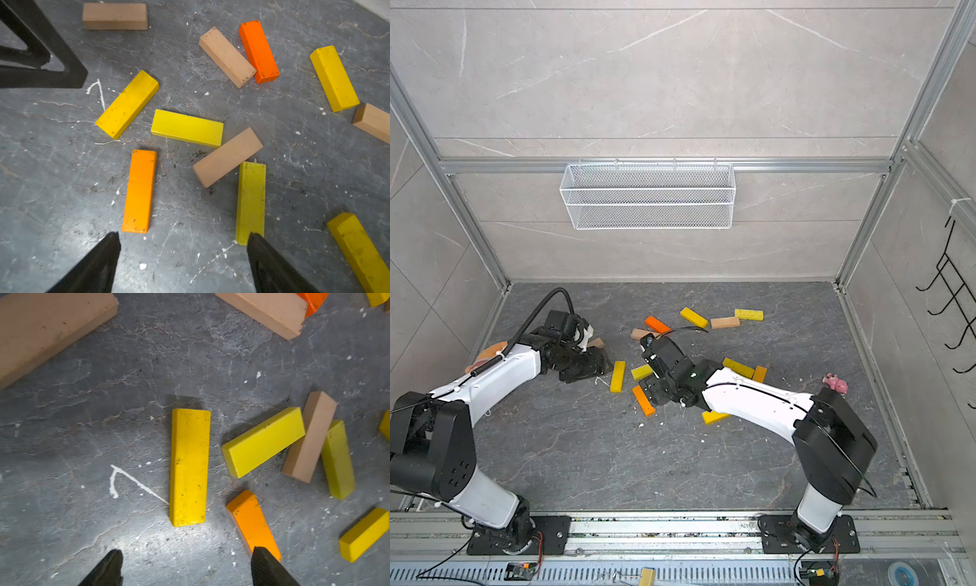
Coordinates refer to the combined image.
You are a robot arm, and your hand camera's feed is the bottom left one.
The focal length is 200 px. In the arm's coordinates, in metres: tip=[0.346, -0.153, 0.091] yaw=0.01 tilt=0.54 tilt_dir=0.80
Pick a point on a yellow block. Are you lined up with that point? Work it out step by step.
Yellow block: pixel (189, 467)
Where the gripper would land: (152, 507)
Gap right in the picture: about 0.027 m
Gap up in the picture: about 0.033 m
Picture right, in the arm's axes = (cos(yaw), sin(yaw)) = (cos(0.01), sin(0.01)) = (1.000, 0.010)
Picture up, in the arm's axes = (-sin(yaw), cos(yaw)) = (-0.010, 1.000)
Move = gap right * picture right + gap up * picture up = 0.027 * (1.000, 0.010) + 0.033 * (-0.010, 1.000) = (0.027, 0.033) m
New position = tip + move = (0.346, -0.153) + (0.027, 0.033) = (0.373, -0.120) m
Length of the move = sqrt(0.027^2 + 0.033^2) = 0.043 m
Lined up (within 0.02 m)? 0.043 >= 0.02, so no
